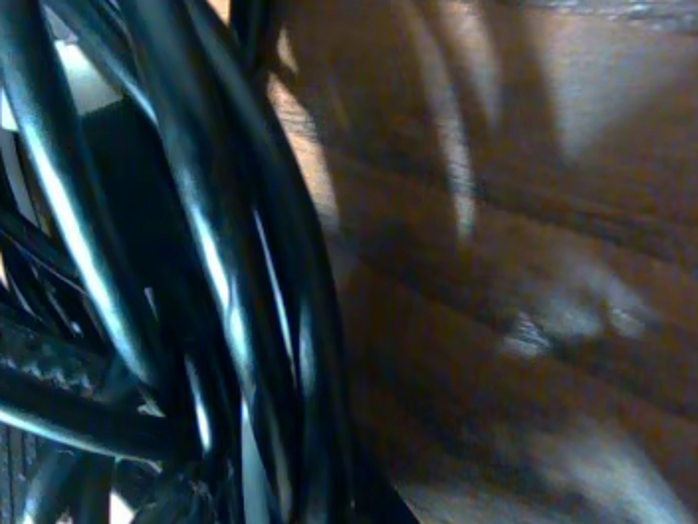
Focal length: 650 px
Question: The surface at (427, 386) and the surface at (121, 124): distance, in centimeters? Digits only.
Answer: 4.9

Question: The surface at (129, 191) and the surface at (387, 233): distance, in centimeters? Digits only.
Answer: 3.1

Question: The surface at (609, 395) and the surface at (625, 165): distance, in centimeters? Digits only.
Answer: 2.3

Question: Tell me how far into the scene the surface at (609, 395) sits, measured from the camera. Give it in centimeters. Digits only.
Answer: 6.6

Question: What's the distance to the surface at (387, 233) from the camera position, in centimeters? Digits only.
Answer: 7.6

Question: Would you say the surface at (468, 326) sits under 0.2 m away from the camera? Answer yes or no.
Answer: Yes

